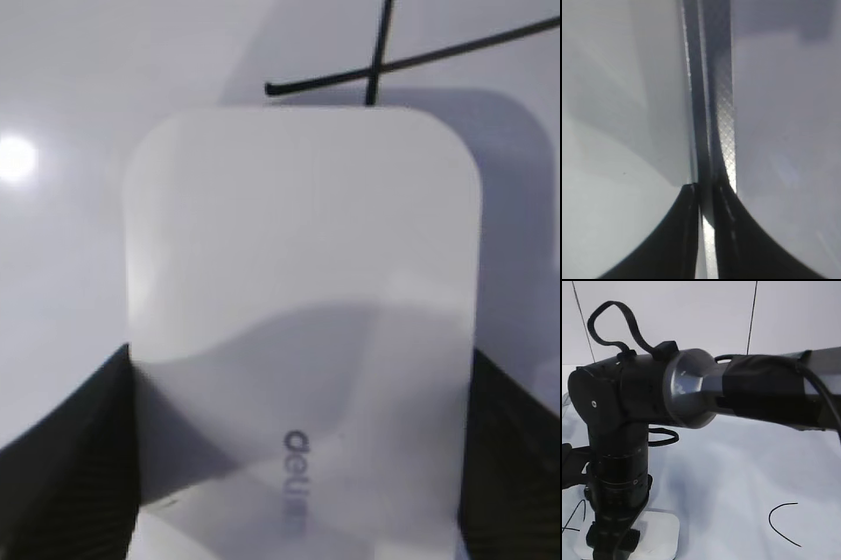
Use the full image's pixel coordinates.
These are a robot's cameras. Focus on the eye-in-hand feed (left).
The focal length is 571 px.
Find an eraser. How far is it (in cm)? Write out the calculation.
Pixel: (300, 315)
Endpoints: (129, 333), (474, 333)
Span in pixels = 474 − 129 = 345 px
True span ≈ 6.1 cm
Distance from the camera = focal length × true span / span in pixels = 571 × 6.1 / 345 = 10.1 cm
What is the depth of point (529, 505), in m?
0.080
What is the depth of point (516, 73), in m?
0.123
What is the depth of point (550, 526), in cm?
7.5
